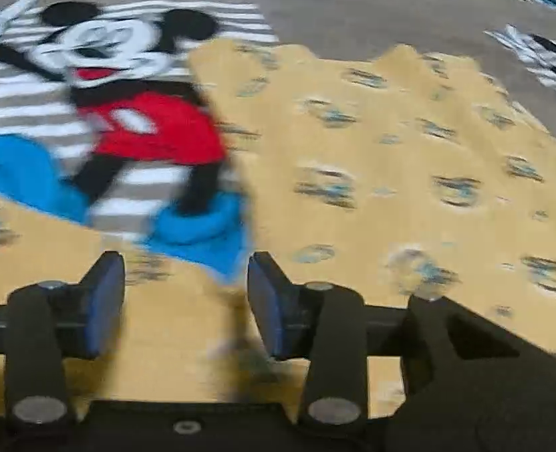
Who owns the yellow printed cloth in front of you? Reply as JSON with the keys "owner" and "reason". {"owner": null, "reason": "I can't tell who owns the cloth from a photo."}
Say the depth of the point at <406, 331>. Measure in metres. 0.095 meters
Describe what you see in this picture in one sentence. Two black gripper fingers reach over yellow cloth with a small repeating print, next to a grey-and-white striped cloth showing Mickey Mouse, all lying on a grey surface.
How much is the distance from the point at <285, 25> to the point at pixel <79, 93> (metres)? 0.223 meters
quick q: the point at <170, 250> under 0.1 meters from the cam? no
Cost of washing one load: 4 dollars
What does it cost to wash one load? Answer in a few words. 4 dollars
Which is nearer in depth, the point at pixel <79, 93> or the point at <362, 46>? the point at pixel <79, 93>
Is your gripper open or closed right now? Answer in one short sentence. My gripper is open.
